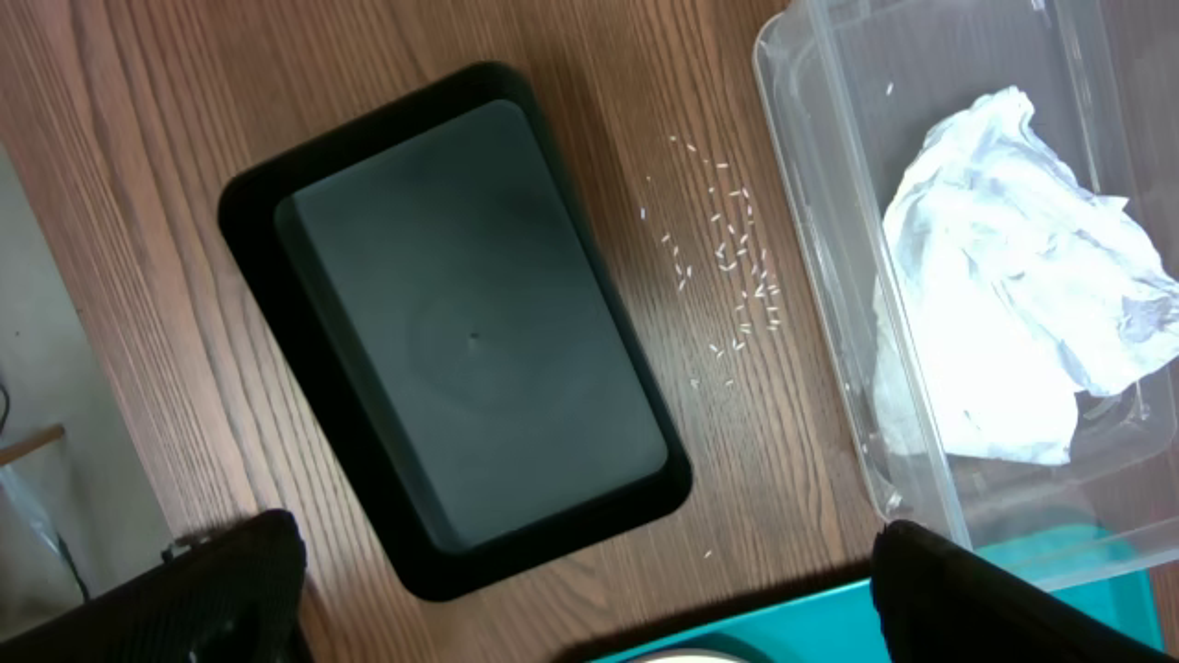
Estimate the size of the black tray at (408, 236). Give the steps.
Actual span ≈ 28.7 cm
Edges: (359, 121), (547, 559)
Span in pixels = √((547 − 359)² + (559 − 121)²) = 477 px
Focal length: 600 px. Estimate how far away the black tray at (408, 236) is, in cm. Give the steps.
Distance from the camera = focal length × actual span / span in pixels = 600 × 28.7 / 477 = 36.1 cm
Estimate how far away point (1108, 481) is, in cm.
38.0
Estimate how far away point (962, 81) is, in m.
0.343
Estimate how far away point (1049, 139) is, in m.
0.346
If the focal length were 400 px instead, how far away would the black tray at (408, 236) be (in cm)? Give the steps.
Distance from the camera = focal length × actual span / span in pixels = 400 × 28.7 / 477 = 24.1 cm
